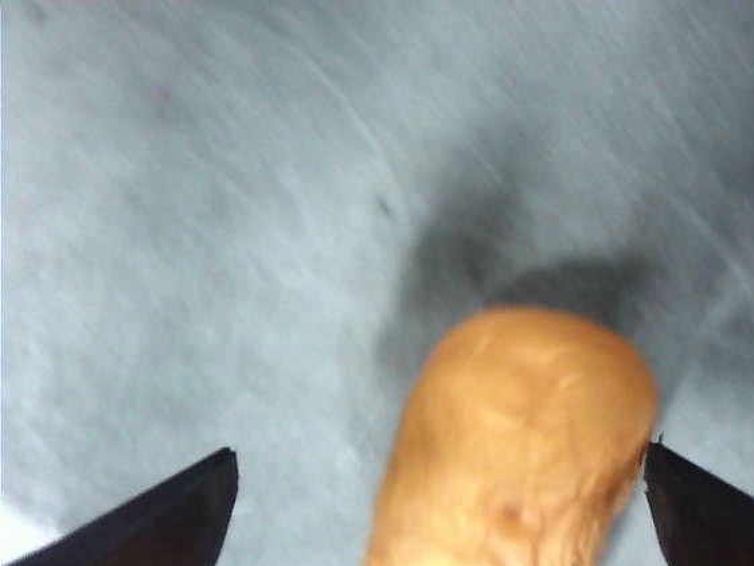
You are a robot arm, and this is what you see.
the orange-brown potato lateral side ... right
